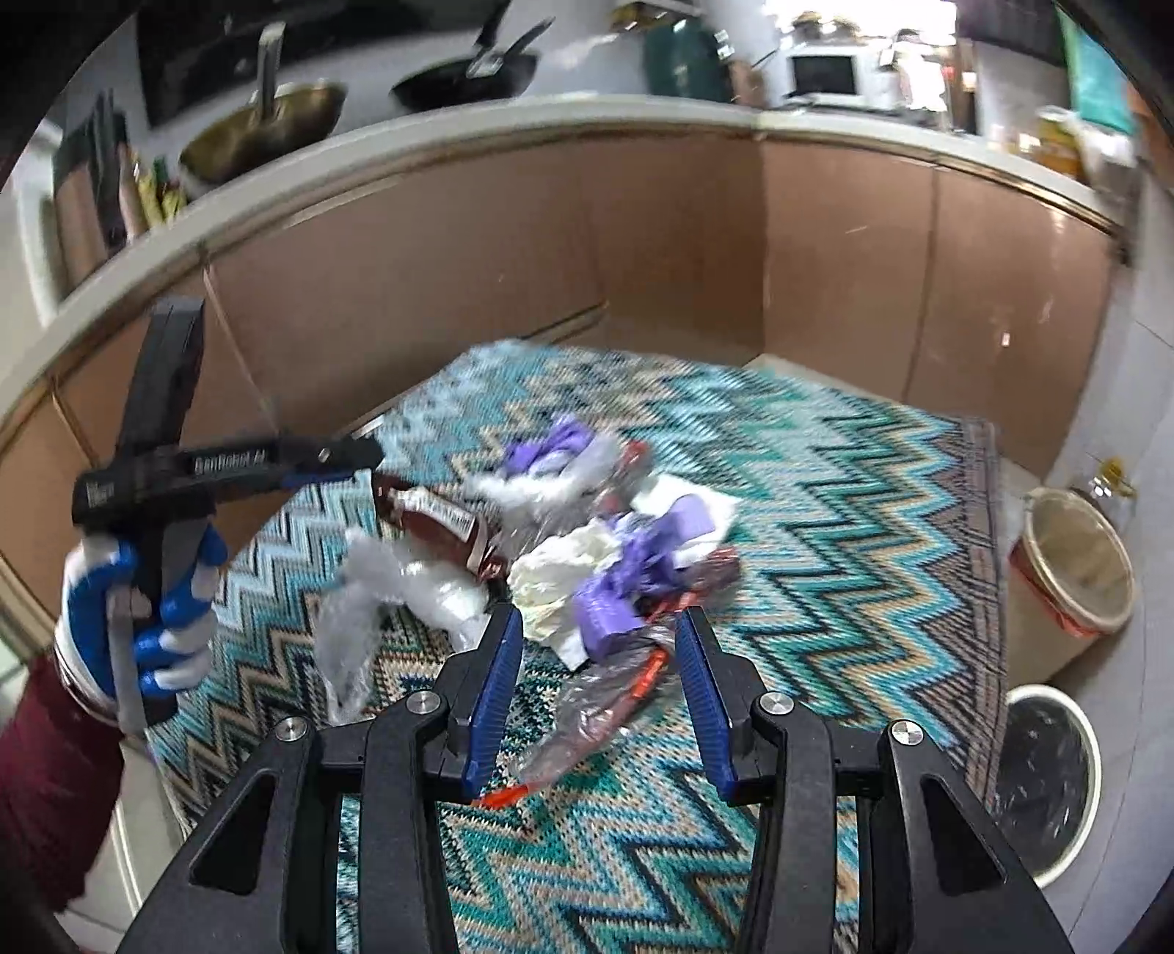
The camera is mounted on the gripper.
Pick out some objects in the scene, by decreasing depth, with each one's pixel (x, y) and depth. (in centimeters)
1. purple plastic bag: [567, 438]; 32.7 cm
2. clear plastic bag: [538, 497]; 29.5 cm
3. crumpled white tissue: [662, 490]; 29.4 cm
4. clear plastic bag: [520, 531]; 28.1 cm
5. red plastic wrapper: [458, 534]; 24.0 cm
6. clear plastic bag: [348, 632]; 23.4 cm
7. clear plastic bag: [441, 594]; 23.0 cm
8. red plastic wrapper: [711, 583]; 22.5 cm
9. crumpled white tissue: [542, 581]; 22.4 cm
10. purple plastic bag: [604, 610]; 20.0 cm
11. clear plastic bag: [599, 704]; 18.5 cm

